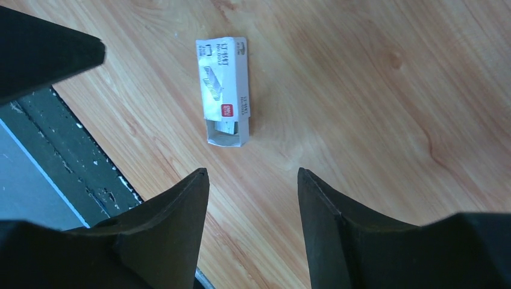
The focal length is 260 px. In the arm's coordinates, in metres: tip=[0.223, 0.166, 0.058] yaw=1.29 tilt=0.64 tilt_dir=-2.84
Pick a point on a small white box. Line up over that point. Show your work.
Small white box: pixel (222, 53)
Going straight down, the gripper lands at: (270, 145)
Offset right in the picture ≈ -0.026 m
Offset up in the picture ≈ 0.065 m
Picture right, in the arm's axes = (cos(yaw), sin(yaw)) = (cos(1.29), sin(1.29)) = (0.277, 0.961)
Picture up, in the arm's axes = (-sin(yaw), cos(yaw)) = (-0.961, 0.277)
Move = offset right · picture right + offset up · picture up = -0.026 · (0.277, 0.961) + 0.065 · (-0.961, 0.277) = (-0.070, -0.007) m
Target = tip + move = (0.223, 0.166) + (-0.070, -0.007) = (0.153, 0.159) m
Distance to move = √((-0.070)² + (-0.007)²) = 0.070 m
Already lined up (within 0.02 m)? 0.070 ≥ 0.02, so no
